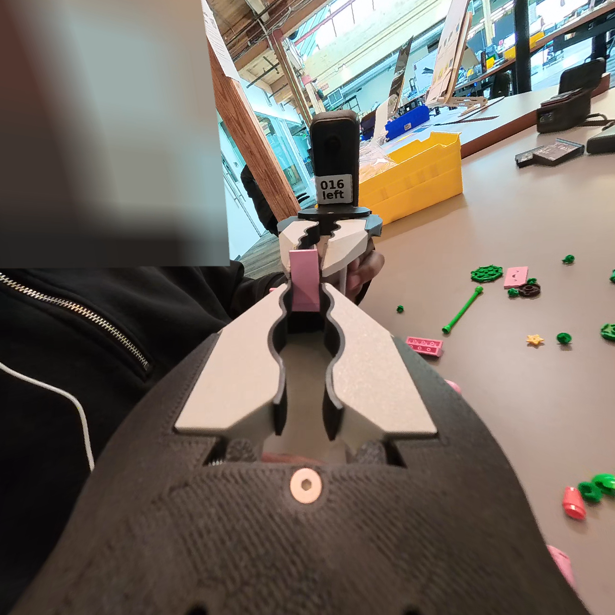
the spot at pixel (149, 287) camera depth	269 mm
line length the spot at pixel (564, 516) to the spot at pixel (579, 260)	226 mm
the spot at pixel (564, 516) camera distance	124 mm
